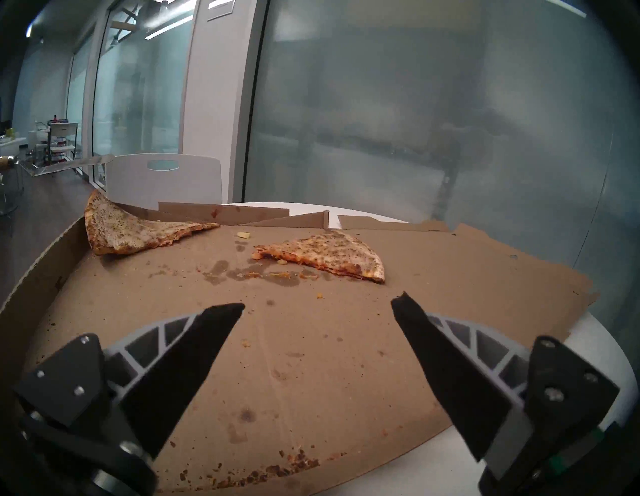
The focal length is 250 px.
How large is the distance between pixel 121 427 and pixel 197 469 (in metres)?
0.11

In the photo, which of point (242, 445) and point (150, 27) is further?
point (150, 27)

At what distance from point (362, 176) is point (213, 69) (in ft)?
3.04

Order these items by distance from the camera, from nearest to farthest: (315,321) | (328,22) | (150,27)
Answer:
(315,321)
(328,22)
(150,27)

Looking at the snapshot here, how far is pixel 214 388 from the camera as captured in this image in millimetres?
165

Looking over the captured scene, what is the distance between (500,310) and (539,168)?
0.55 meters

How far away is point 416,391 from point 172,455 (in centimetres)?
18.4

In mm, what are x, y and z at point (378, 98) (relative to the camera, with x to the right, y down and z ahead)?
(202, -518, 796)

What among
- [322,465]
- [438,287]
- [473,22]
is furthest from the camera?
[473,22]

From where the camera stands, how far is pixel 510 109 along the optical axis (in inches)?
23.55

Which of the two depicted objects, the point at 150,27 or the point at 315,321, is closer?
the point at 315,321

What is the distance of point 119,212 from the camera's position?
1.095ft

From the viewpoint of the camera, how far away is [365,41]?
75.6 cm

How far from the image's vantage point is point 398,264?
0.43 metres

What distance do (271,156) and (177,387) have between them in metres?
1.15

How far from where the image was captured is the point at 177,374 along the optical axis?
0.07 metres

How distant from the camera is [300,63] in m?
0.90

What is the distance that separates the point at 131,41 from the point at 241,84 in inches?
77.75

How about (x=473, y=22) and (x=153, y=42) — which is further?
(x=153, y=42)

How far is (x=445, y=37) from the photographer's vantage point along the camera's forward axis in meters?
0.63

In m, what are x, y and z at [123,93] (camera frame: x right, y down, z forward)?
(-1.891, -1.480, 1.901)

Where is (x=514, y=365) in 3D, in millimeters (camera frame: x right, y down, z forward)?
(57, 34, 62)

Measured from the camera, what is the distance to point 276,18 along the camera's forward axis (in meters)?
0.89
